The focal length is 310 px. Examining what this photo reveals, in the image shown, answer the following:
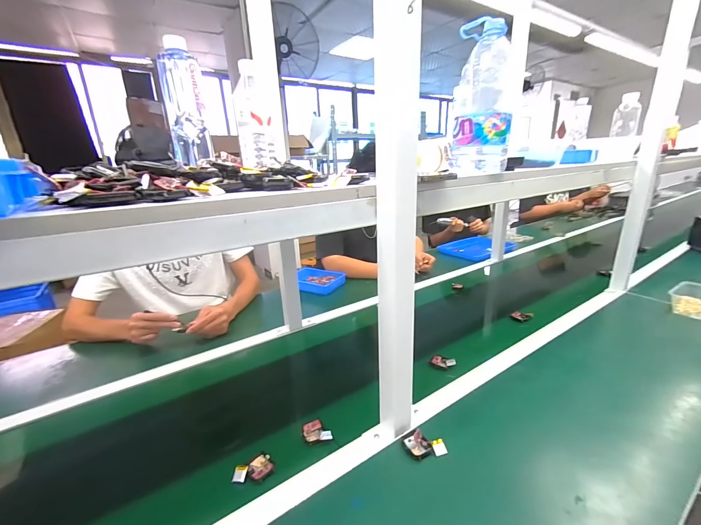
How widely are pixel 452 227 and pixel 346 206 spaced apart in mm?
1356

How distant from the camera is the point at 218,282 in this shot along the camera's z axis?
3.506ft

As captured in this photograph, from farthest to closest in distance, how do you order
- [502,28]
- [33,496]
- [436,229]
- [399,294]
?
[436,229] → [33,496] → [502,28] → [399,294]

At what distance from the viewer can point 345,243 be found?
1.256 meters

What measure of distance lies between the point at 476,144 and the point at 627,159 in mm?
727

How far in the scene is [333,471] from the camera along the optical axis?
470mm

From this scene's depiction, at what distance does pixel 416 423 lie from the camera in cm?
54.5

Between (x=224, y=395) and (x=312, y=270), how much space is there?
1.728ft

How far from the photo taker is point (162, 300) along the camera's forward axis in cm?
101.5

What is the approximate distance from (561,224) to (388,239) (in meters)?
1.725

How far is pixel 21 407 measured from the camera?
681 millimetres

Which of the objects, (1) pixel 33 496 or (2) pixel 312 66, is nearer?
(1) pixel 33 496

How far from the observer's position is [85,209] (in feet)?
0.933

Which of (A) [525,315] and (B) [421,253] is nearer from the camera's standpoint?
(A) [525,315]

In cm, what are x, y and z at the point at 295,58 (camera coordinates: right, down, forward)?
(-37.8, -139.6, 211.6)

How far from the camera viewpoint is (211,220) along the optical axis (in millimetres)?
327

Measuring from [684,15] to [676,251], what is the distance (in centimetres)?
93.9

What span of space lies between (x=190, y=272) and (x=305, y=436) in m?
0.719

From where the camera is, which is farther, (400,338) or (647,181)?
(647,181)

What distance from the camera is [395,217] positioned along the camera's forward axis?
409 millimetres

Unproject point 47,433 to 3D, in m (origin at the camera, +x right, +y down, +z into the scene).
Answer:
(-1.057, 0.595, 1.081)

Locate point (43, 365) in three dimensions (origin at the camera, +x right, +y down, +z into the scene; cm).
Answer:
(-73.9, 24.7, 74.7)

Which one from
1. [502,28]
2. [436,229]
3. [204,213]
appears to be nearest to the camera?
[204,213]
